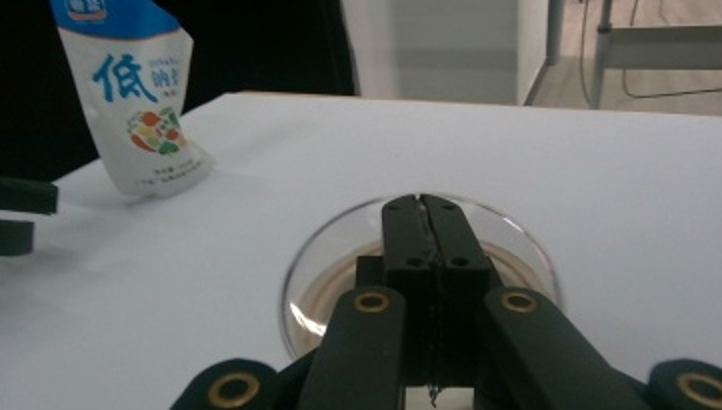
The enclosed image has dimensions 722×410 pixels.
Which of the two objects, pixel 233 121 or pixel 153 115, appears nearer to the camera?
pixel 153 115

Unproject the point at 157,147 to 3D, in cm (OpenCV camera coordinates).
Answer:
(-17.7, -5.1, 38.7)

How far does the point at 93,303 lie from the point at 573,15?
3.078m

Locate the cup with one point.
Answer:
[337,285]

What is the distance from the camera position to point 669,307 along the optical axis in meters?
0.220

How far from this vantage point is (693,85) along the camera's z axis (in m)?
1.849

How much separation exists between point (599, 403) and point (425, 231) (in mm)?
57

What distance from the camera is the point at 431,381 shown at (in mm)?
85

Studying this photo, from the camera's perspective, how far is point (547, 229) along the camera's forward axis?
288mm

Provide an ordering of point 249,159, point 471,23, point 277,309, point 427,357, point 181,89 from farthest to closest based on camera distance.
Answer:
point 471,23
point 249,159
point 181,89
point 277,309
point 427,357

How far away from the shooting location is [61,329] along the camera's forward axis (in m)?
0.290

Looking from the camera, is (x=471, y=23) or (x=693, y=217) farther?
(x=471, y=23)

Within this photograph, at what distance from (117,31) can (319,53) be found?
3.727 ft

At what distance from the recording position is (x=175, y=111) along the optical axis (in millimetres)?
386

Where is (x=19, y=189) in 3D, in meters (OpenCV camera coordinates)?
(-0.259, -0.012, 0.340)

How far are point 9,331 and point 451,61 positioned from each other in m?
1.672

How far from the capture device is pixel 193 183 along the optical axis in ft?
1.388

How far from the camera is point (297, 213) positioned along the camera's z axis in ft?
1.175
